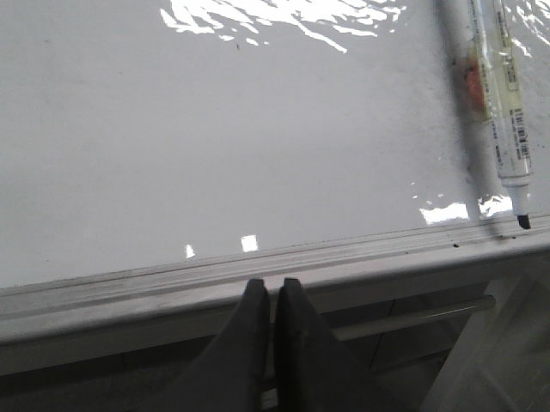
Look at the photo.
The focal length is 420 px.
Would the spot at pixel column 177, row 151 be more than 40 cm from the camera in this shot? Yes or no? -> no
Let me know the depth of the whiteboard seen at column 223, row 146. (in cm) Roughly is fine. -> 18
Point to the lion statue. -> not in frame
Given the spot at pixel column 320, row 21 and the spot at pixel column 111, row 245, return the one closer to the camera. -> spot at pixel column 111, row 245
